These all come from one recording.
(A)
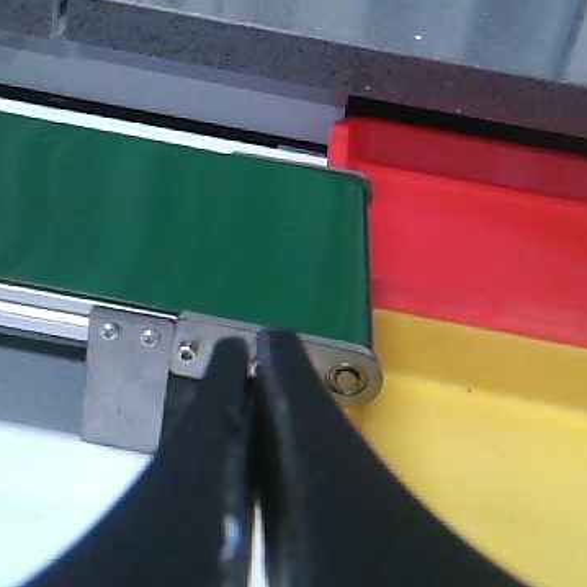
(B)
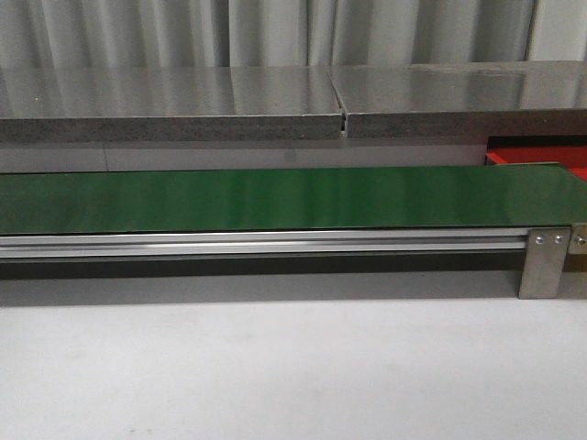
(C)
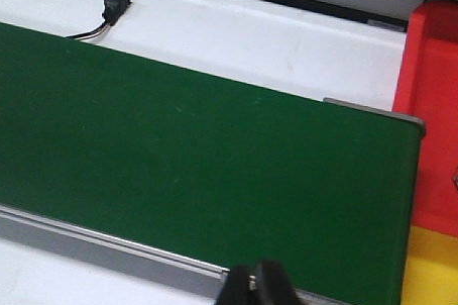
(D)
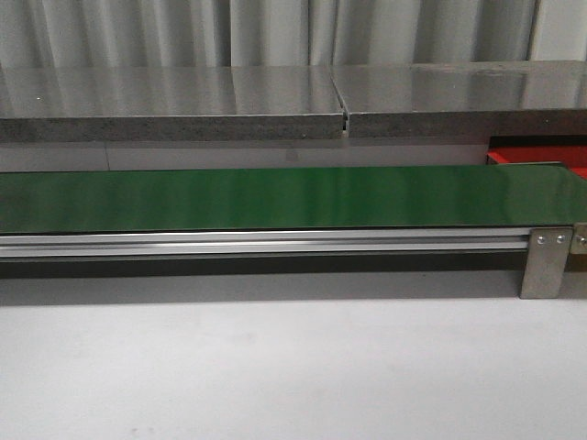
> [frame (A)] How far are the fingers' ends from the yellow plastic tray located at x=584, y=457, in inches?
Roughly 12.1 inches
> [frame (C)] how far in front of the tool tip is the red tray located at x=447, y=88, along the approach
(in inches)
Roughly 14.7 inches
